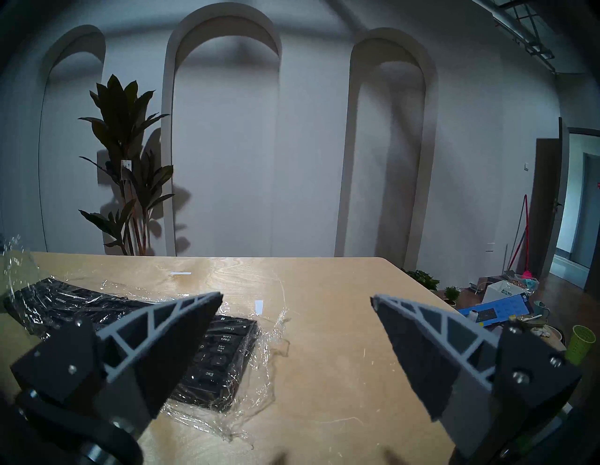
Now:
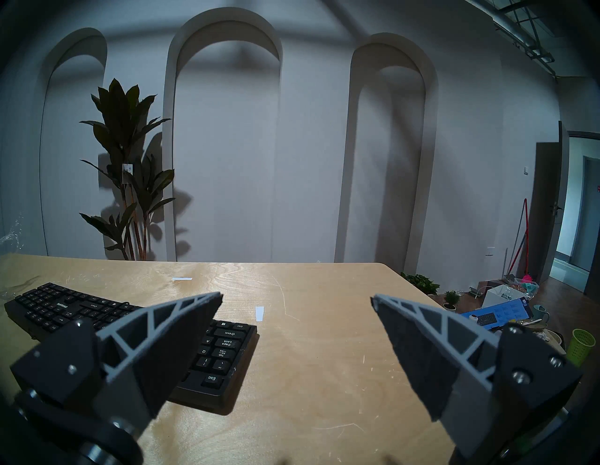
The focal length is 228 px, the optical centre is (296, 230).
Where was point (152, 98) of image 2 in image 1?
[150, 93]
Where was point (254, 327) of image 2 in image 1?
[254, 322]
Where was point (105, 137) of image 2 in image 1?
[104, 134]
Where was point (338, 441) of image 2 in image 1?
[338, 435]
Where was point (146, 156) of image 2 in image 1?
[145, 152]
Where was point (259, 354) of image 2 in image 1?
[259, 348]
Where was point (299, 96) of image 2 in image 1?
[298, 91]
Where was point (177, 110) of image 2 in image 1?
[176, 105]
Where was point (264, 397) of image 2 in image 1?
[263, 391]
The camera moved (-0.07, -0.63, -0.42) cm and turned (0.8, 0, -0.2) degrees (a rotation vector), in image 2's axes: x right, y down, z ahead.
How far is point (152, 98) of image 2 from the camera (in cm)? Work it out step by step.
Same point in image 1: (150, 93)
Lens distortion: too large to triangulate
Depth by eye: about 124.4 cm
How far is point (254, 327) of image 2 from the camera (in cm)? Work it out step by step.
Same point in image 1: (254, 322)
Lens distortion: small
Corrected for the turn = (254, 322) rotated by (-0.8, 0, 0.2) degrees = (253, 326)
Parallax in x = 253 - 254 = -1 px, too small to triangulate
Depth by eye: about 31.4 cm
